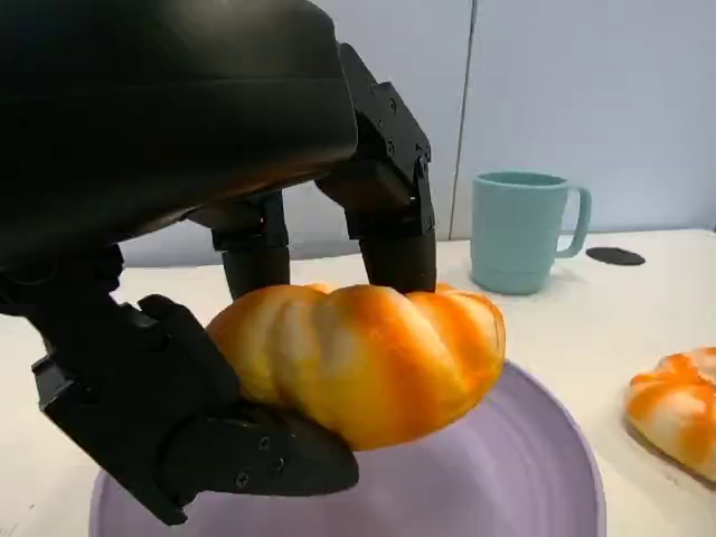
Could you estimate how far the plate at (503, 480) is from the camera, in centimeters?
18.6
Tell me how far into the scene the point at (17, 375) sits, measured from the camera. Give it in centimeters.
26.4
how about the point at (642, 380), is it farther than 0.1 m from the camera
yes
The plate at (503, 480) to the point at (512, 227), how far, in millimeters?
205
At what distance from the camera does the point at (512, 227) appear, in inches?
13.4
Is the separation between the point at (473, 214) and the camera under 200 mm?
no
